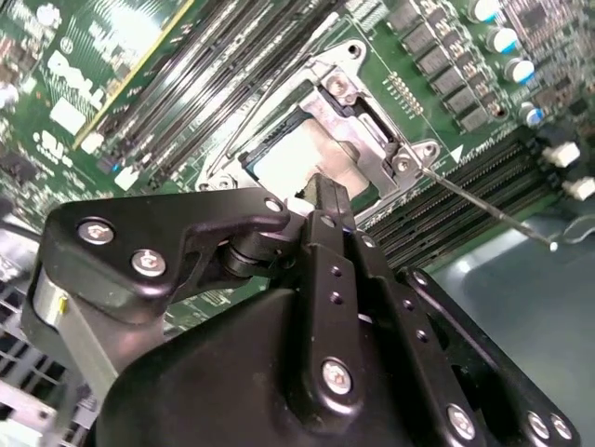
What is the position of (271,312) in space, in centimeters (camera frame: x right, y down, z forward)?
(-0.5, 2.0, 8.2)

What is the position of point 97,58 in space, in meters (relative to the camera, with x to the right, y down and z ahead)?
(-0.085, -0.070, 0.156)

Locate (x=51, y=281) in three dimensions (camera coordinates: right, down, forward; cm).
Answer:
(-4.9, 1.2, 7.2)

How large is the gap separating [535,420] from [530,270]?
4.16 inches

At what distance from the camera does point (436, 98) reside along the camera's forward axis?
0.515 feet

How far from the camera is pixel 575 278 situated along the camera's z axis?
0.498 feet

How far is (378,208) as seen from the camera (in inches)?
7.26

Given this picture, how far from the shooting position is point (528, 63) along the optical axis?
5.52 inches

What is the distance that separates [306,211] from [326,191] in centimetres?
2.1

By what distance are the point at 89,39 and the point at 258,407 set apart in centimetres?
16.2

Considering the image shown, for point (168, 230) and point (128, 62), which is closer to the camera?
point (168, 230)

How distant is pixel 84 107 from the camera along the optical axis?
0.552 feet

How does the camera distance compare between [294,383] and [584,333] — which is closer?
[294,383]

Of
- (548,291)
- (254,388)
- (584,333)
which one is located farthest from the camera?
(548,291)

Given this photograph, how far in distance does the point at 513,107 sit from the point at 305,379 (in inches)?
6.00

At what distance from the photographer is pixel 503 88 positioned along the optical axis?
15.3cm

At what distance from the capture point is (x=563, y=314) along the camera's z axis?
0.146 metres

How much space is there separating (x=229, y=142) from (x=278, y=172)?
0.027m

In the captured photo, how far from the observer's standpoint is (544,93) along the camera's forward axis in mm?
152

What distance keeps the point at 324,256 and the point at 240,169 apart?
88 millimetres

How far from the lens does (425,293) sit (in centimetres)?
11.5

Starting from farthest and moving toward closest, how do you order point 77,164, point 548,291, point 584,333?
point 77,164 > point 548,291 > point 584,333
